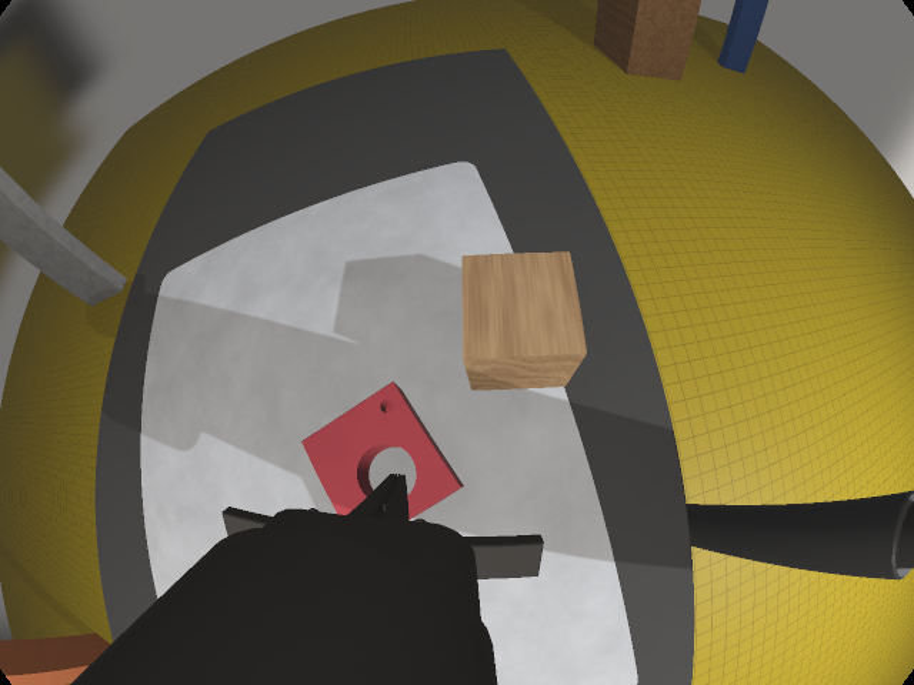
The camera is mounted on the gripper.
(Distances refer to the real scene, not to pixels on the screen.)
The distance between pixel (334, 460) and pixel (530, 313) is 14 cm.
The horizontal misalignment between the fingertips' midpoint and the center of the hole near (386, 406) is 4 cm.
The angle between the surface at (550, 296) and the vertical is 90°.
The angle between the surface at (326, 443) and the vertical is 90°.
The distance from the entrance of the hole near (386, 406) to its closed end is 1 cm.
